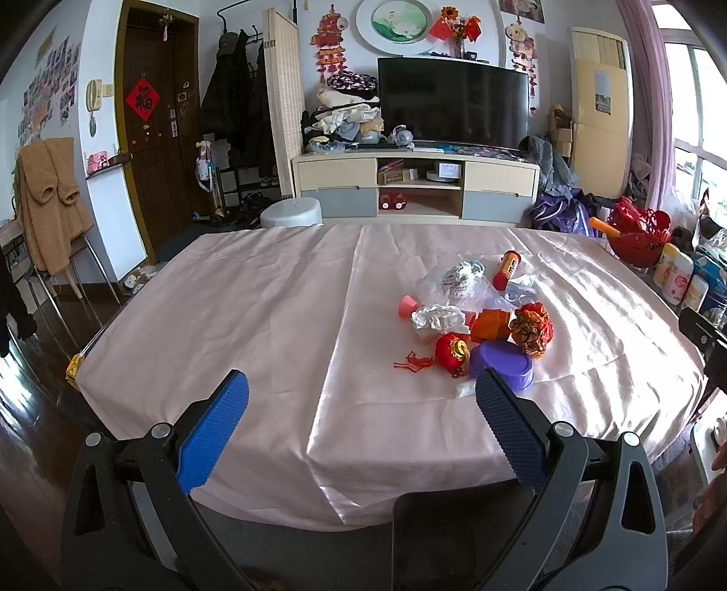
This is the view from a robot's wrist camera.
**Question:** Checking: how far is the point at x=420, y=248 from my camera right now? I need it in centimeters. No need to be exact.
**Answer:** 51 cm.

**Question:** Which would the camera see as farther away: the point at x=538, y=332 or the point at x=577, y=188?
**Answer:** The point at x=577, y=188.

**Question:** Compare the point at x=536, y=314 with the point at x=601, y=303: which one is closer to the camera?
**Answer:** The point at x=536, y=314.

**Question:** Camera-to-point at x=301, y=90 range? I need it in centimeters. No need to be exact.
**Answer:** 153 cm.

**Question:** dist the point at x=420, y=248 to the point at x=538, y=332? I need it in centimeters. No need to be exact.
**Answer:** 30 cm.

